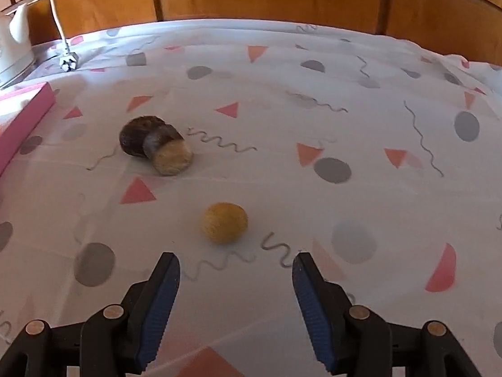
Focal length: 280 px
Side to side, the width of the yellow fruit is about 26 mm.
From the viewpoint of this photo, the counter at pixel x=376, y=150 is 219 mm away.
